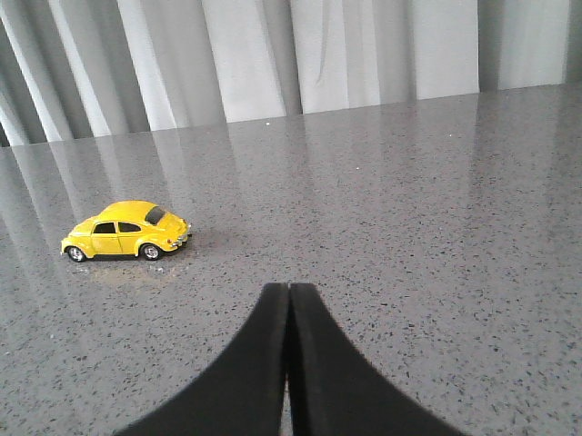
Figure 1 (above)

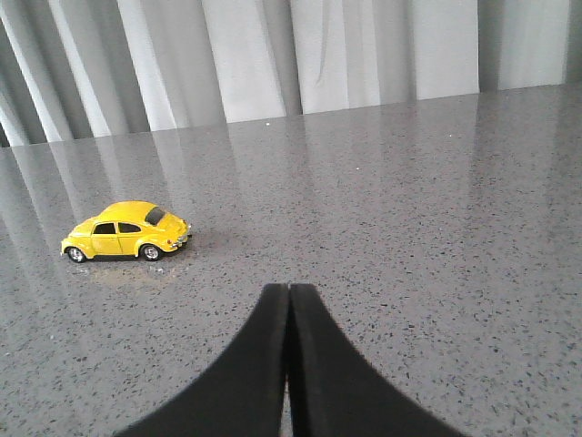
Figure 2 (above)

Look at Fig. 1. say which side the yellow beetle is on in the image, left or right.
left

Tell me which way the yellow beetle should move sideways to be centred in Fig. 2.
right

